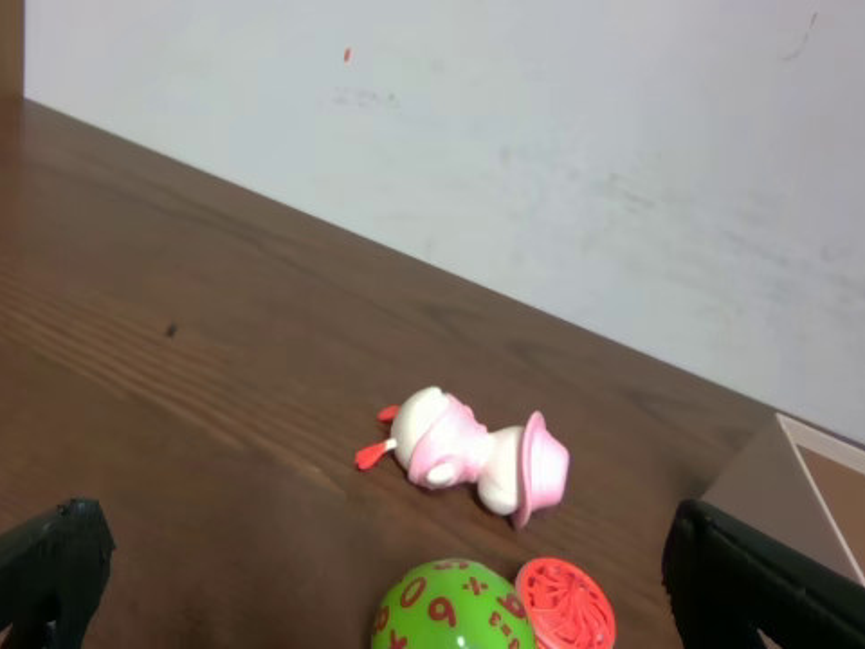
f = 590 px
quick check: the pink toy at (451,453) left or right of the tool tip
Right.

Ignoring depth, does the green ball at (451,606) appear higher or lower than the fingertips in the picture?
Lower.

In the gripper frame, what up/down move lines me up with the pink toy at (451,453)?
Down by 14.0 centimeters.

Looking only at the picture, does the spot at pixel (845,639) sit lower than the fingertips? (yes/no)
Yes.

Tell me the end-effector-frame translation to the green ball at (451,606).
Right by 2.8 centimeters / down by 11.8 centimeters / forward by 7.8 centimeters.

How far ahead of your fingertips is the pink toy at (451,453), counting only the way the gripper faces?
About 19.7 centimeters.

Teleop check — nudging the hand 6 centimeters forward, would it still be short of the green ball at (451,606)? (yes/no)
Yes.

